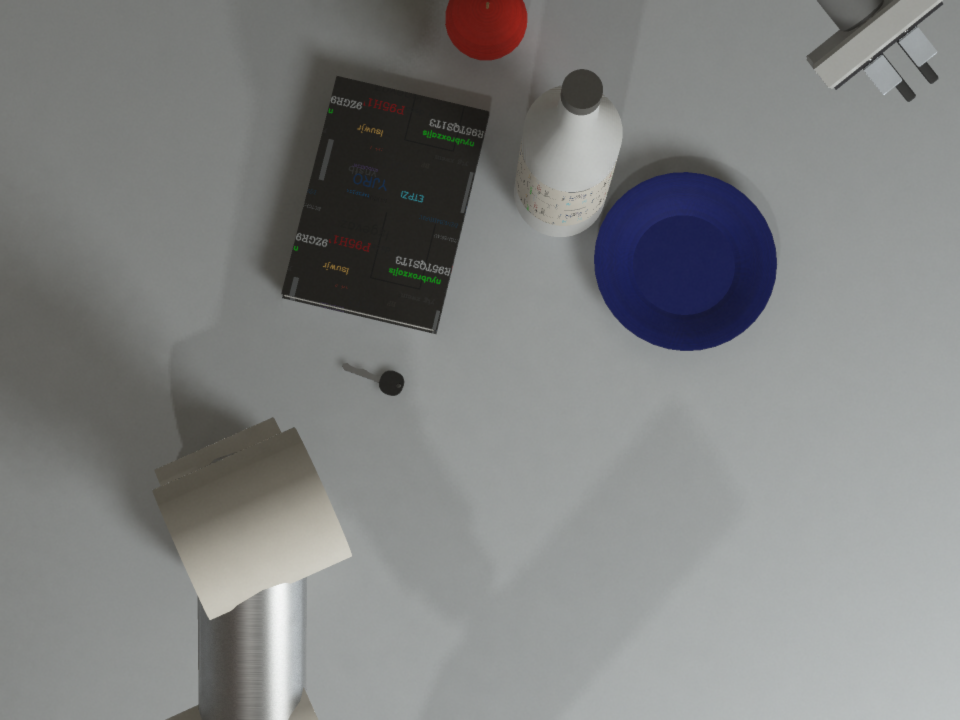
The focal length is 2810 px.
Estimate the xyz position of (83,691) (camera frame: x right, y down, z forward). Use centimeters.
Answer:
(-31.6, 26.4, 223.6)

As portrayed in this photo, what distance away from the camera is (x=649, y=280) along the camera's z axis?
2.308 m

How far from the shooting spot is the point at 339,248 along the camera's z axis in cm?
229.3

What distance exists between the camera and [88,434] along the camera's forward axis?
2275 millimetres

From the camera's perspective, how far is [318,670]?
2.244m

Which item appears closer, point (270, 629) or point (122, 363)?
point (270, 629)

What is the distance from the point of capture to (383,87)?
2.320 m

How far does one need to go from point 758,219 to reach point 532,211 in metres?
0.190

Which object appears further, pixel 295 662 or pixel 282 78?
pixel 282 78

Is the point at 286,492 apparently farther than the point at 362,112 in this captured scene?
No

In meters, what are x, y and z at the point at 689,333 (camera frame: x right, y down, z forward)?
(0.171, -0.022, 2.291)

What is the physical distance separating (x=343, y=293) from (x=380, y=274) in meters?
0.034

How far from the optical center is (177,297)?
229.9cm

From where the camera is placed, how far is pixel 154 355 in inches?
90.11

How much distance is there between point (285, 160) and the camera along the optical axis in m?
2.323

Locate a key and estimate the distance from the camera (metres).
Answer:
(383, 380), 2.287 metres

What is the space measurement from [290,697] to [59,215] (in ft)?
2.057

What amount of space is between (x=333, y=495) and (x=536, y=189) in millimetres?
301

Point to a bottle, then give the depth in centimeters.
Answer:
[567,156], 211.1 centimeters
